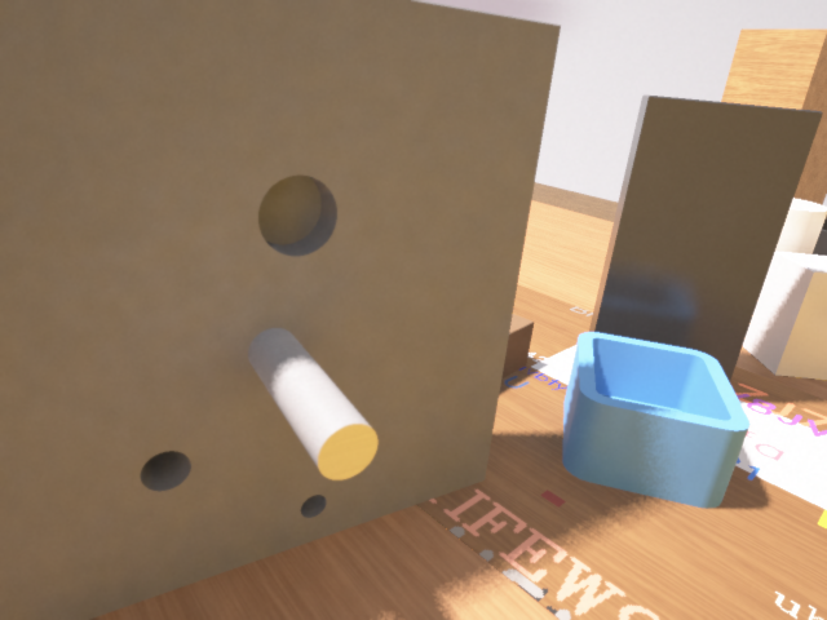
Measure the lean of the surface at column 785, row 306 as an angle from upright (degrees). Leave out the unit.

0

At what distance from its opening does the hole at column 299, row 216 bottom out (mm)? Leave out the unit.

13

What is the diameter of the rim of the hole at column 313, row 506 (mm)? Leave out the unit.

10

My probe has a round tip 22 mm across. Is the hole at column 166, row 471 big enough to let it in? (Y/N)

N

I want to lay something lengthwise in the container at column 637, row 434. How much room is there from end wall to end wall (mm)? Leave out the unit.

68

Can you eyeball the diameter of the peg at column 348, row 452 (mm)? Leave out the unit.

16

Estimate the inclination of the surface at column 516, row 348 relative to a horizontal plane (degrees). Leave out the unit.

90

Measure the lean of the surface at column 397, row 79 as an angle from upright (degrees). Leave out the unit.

0

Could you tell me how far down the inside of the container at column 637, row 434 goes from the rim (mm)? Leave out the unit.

35

